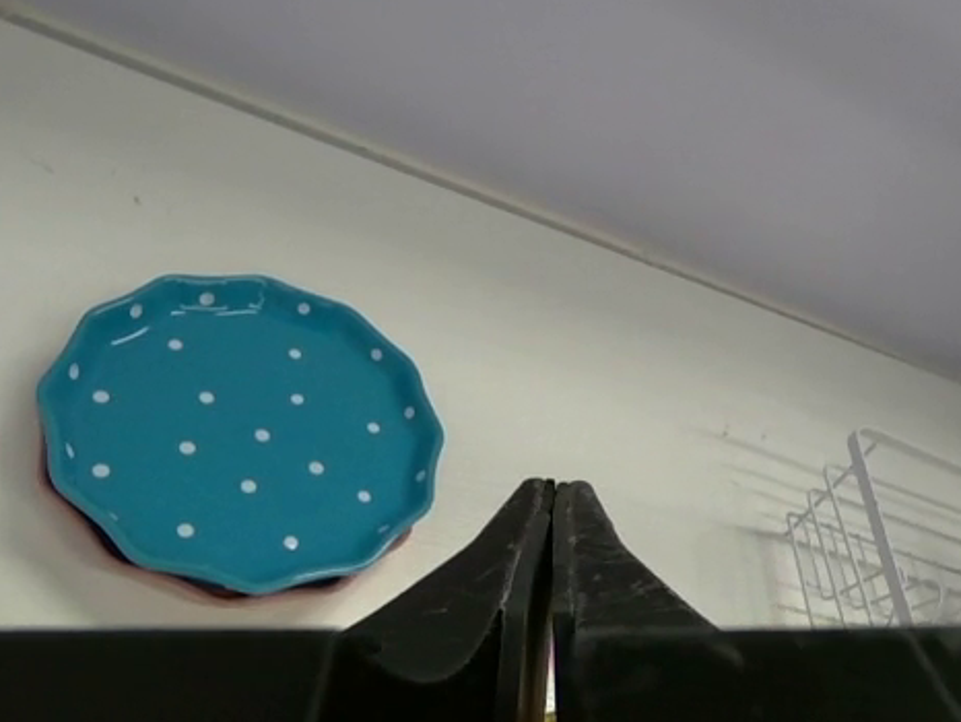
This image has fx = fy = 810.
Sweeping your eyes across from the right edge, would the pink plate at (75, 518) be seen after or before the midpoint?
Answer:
After
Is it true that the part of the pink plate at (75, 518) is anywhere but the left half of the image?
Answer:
No
